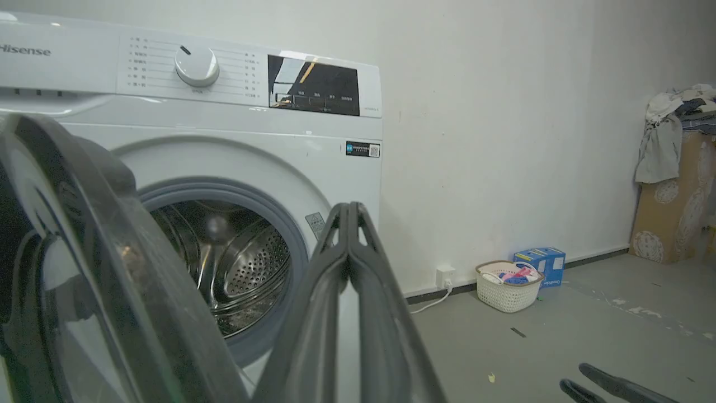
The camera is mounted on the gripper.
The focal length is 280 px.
- closer to camera: the spot at (432, 151) or the spot at (559, 259)?
- the spot at (432, 151)
- Along the viewing direction, how far away is the spot at (433, 106) (m)?
- 1.13 m
- What depth does the camera see the spot at (559, 147) at (m)?
- 1.45 m
- Nearer to camera: the spot at (656, 176), or the spot at (189, 144)?
- the spot at (189, 144)
- Find the distance between the spot at (588, 130) and the camera. Use m.
- 1.51 m
- Between the spot at (432, 151) and the spot at (189, 144), what's the distance (m)?
- 0.98 m
- Kindly provide the distance between the spot at (559, 259) and the spot at (656, 176). Use m.
- 1.05 m
